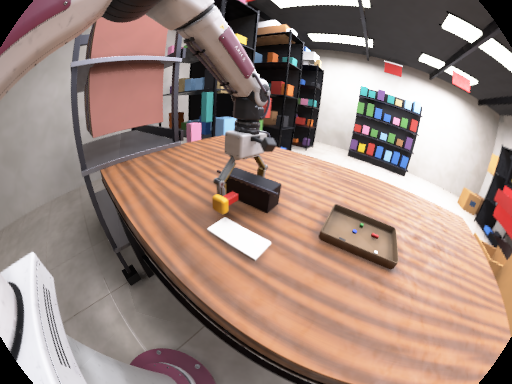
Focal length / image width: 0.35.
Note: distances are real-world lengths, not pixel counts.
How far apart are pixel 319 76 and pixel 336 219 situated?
191.74 inches

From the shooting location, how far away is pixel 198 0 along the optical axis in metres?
0.13

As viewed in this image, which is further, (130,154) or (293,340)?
(130,154)

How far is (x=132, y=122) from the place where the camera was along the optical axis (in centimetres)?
71.6

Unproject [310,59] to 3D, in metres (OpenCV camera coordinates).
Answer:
(1.336, -3.249, 3.349)

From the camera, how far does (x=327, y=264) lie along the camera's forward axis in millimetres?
308

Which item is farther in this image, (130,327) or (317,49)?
(317,49)

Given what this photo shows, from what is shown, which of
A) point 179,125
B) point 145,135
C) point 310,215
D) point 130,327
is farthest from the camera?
point 179,125

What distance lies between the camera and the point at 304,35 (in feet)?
11.18

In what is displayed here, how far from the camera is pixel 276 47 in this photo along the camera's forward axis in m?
2.74

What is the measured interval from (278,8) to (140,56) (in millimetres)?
3638

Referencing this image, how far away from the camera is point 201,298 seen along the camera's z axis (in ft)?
0.76

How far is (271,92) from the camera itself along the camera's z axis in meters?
2.89

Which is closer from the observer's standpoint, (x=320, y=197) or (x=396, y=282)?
(x=396, y=282)

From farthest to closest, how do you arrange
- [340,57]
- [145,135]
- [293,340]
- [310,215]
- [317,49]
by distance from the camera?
1. [317,49]
2. [340,57]
3. [145,135]
4. [310,215]
5. [293,340]

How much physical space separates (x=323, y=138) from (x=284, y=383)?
6.11 metres

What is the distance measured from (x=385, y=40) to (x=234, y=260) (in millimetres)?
5086

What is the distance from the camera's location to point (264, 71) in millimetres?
3117

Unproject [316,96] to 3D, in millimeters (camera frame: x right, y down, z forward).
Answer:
(1637, -2584, 4122)

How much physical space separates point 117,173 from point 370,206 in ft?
3.24

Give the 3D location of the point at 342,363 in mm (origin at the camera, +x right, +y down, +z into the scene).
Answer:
(118, 234, 138)

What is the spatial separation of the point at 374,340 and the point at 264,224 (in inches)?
13.17

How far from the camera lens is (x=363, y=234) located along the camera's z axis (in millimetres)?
386
